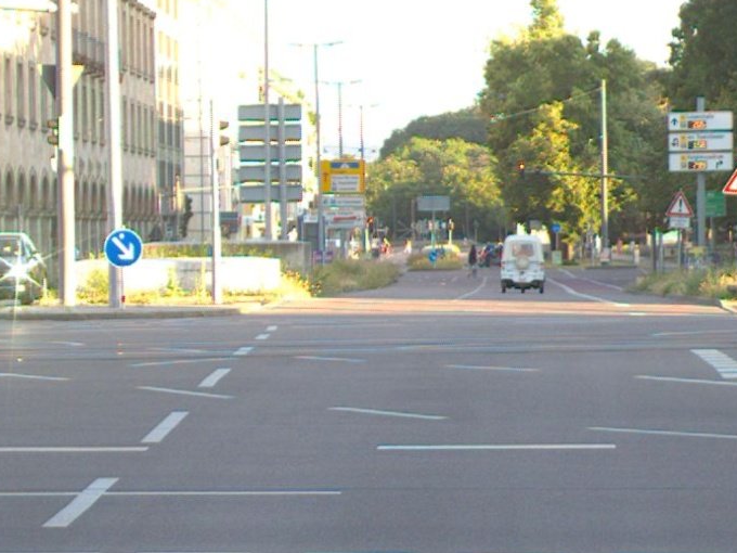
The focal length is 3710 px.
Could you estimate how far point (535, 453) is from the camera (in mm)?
22410

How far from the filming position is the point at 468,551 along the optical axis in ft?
55.2

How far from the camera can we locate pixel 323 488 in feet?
65.6

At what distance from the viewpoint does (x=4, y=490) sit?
19932mm

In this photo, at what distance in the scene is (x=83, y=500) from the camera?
759 inches

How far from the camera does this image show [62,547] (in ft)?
55.6

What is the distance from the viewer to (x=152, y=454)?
22599 mm
